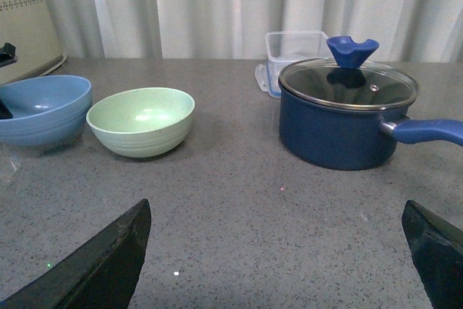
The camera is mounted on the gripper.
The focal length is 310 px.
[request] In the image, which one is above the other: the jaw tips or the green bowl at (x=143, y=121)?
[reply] In the image, the green bowl at (x=143, y=121) is above the jaw tips.
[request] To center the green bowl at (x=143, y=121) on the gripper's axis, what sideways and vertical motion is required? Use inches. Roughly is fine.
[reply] Shift 6 in left and 5 in down.
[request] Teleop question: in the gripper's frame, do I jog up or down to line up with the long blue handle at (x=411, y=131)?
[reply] Go down.
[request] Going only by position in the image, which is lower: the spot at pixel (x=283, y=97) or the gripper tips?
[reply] In the image, the gripper tips appear lower than the spot at pixel (x=283, y=97).
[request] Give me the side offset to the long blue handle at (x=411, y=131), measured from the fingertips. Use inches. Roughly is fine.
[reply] Best guess: 6 in right.
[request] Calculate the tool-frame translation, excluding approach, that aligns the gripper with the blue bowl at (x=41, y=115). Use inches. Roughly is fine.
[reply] It's 9 in left and 3 in down.
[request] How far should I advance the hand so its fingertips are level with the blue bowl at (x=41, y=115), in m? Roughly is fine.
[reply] 0.23 m in the pointing direction.
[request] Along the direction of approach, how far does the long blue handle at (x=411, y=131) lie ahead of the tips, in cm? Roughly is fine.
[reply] Something like 19 cm.
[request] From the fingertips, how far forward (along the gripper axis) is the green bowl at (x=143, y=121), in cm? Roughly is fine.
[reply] Roughly 32 cm.
